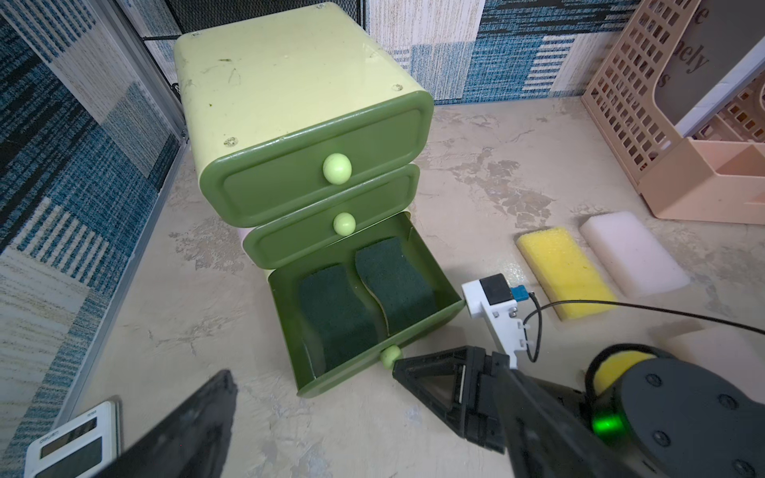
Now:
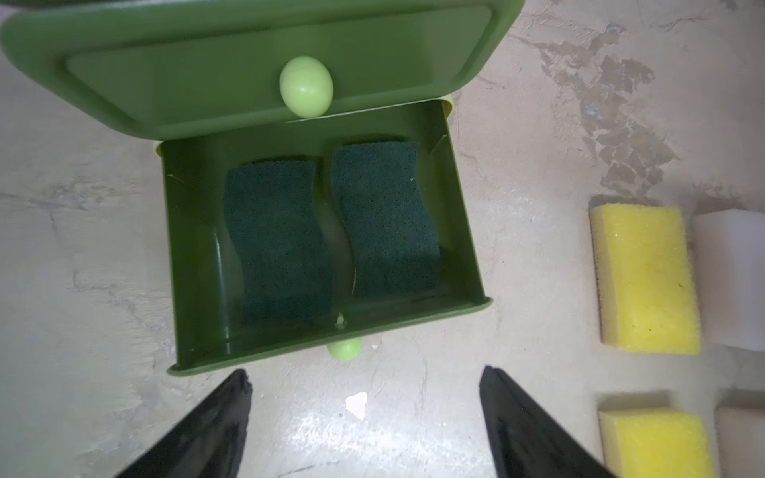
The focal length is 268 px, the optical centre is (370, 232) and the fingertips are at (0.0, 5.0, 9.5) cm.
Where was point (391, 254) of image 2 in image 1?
[403, 300]
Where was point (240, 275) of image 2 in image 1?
[317, 342]
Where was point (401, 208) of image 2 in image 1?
[401, 272]
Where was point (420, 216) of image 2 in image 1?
[413, 273]
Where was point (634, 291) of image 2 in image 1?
[559, 279]
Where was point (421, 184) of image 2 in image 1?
[408, 257]
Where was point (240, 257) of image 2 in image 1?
[316, 329]
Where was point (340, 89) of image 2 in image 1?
[356, 220]
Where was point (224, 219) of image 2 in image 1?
[301, 310]
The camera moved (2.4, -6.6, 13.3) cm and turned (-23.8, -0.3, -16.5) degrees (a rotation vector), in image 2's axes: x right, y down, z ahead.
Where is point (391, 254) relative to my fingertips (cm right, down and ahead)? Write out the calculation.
Match in image 1: (403, 300)
Lens distortion: small, but non-square pixels can throw off triangulation
Depth by eye: about 21.8 cm
Right of the camera: about 1.7 cm
Down from the camera: about 1.6 cm
From the fingertips = (right, down, depth) - fingertips = (1.7, 1.6, 21.8) - (0.0, 5.0, 9.5) = (1.7, -3.4, 12.3) cm
If I closed now, would that point be between the fingertips? no
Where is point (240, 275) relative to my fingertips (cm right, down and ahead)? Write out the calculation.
Match in image 1: (317, 342)
Lens distortion: small
Corrected for the turn = (317, 342) rotated by (23.8, 0.3, 16.5) degrees = (310, 209)
Disparity in x = 310 - 240 = 70 px
Pixels from centre = 310 - 370 = -60 px
Depth = (focal length * move right - pixels from centre * move ahead) / disparity = (268 * 2.4 - (-60) * 13.3) / 70 = (643.2 - (-798)) / 70 = 1441.2 / 70 = 20.6 cm
Right of the camera: about -10.0 cm
Down from the camera: about 3.1 cm
From the fingertips = (right, down, depth) - fingertips = (-10.0, 3.1, 20.6) - (0.0, 5.0, 9.5) = (-10.0, -1.9, 11.1) cm
If I closed now, would that point be between the fingertips? no
